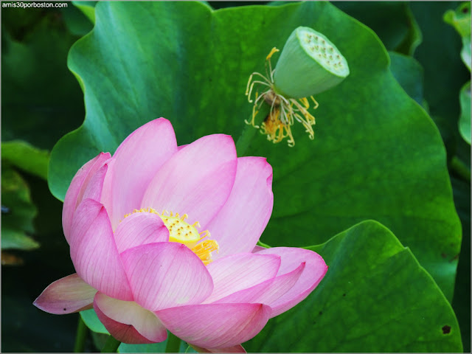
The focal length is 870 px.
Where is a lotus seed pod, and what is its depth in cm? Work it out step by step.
Pixel: (308, 65)
Edge pixels: (274, 85), (336, 48)
Apparent size = √((336 − 274)² + (85 − 48)²) = 72 px
Actual size ≈ 5.7 cm
Depth = focal length × actual size / apparent size = 870 × 5.7 / 72 = 68.9 cm
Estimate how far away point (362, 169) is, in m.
0.861
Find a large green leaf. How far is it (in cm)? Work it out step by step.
Pixel: (366, 302)
Edge pixels: (244, 345), (440, 292)
Apparent size = √((440 − 244)² + (345 − 292)²) = 203 px
Actual size ≈ 16.7 cm
Depth = focal length × actual size / apparent size = 870 × 16.7 / 203 = 71.6 cm
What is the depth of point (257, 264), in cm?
59.5
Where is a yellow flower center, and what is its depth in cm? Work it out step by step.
Pixel: (186, 234)
Edge pixels: (135, 209), (217, 251)
Apparent size = √((217 − 135)² + (251 − 209)²) = 92 px
Actual size ≈ 7.0 cm
Depth = focal length × actual size / apparent size = 870 × 7.0 / 92 = 66.2 cm
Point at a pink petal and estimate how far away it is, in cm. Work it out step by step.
Pixel: (216, 323)
Edge pixels: (163, 323), (266, 321)
Apparent size = √((266 − 163)² + (323 − 321)²) = 103 px
Actual size ≈ 6.6 cm
Depth = focal length × actual size / apparent size = 870 × 6.6 / 103 = 55.7 cm
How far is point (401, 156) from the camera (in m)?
0.861
